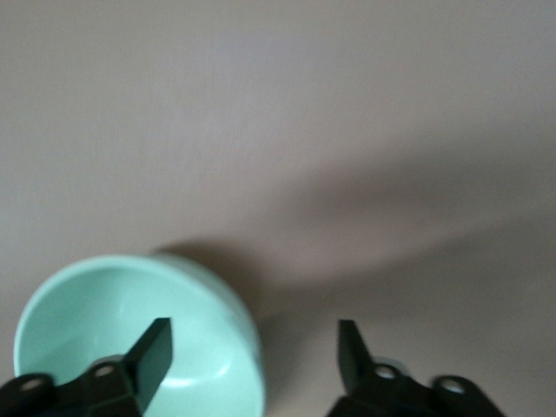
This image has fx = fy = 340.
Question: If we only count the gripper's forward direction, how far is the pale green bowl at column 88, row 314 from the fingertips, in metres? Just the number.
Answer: 0.048

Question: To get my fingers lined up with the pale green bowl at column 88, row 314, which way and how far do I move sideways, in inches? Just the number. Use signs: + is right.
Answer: -4.4

